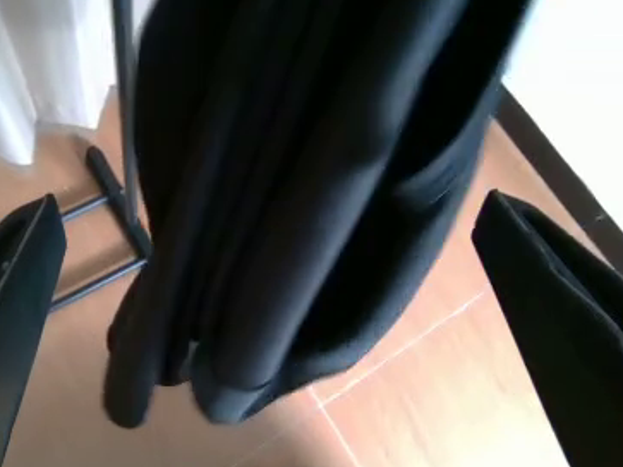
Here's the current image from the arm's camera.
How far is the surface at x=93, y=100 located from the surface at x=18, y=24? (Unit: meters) 0.250 metres
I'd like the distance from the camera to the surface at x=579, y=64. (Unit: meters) 1.307 metres
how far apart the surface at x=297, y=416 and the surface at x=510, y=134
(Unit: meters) 0.902 metres
